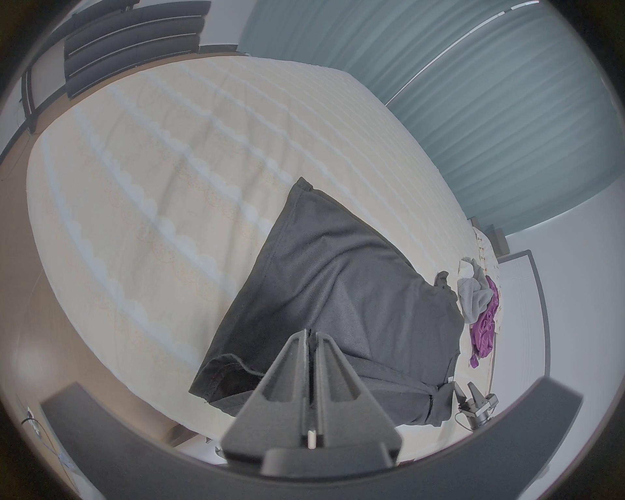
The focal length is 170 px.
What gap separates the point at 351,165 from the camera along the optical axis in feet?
1.05

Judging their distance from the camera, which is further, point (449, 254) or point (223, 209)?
point (449, 254)

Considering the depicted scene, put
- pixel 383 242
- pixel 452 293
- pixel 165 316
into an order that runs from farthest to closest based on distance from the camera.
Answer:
pixel 452 293
pixel 383 242
pixel 165 316

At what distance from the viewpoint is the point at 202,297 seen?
5.35 inches

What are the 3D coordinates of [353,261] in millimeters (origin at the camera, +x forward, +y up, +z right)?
(235, -16, 59)

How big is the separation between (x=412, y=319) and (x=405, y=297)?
45 millimetres

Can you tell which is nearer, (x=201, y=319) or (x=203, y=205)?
(x=201, y=319)

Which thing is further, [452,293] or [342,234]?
[452,293]

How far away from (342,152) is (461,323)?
0.55 meters

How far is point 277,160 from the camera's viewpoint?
226mm

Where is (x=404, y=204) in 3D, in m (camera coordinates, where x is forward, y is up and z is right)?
(0.398, 0.120, 0.241)

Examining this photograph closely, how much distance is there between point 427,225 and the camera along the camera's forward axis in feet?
1.47

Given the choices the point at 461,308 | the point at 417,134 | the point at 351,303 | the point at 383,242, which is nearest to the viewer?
the point at 351,303

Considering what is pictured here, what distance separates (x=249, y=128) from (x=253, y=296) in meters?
0.25

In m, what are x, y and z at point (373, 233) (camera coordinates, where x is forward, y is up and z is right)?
(0.272, 0.027, 0.103)

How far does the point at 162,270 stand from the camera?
0.401 feet

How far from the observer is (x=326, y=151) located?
11.51 inches

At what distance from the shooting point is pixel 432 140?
1.03 m

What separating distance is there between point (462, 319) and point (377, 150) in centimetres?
54.6

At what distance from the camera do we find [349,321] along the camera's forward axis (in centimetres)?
20.1

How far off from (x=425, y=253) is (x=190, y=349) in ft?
1.60

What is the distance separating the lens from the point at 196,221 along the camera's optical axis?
0.492ft

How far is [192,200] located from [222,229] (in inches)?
1.85
